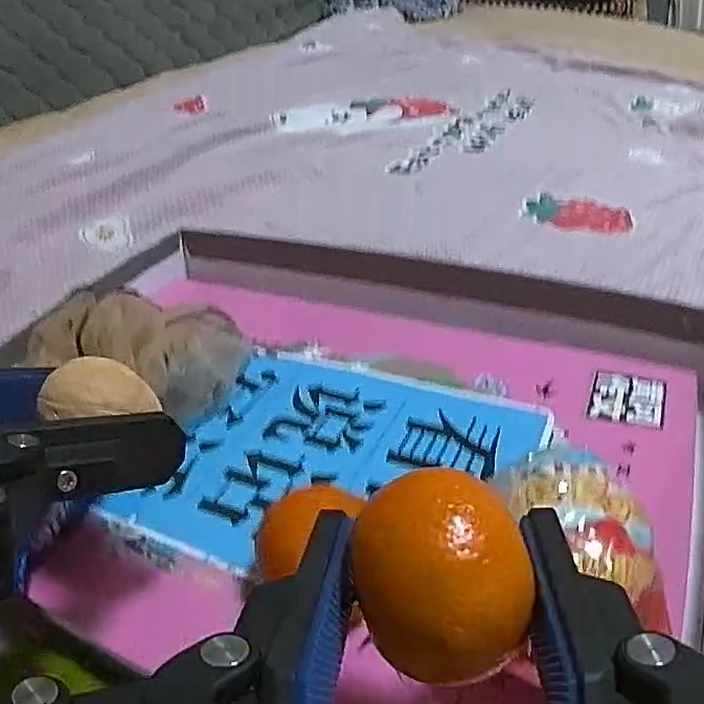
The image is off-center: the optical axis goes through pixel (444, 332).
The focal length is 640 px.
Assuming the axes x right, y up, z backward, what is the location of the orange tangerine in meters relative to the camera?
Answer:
(0.000, -0.031, -0.091)
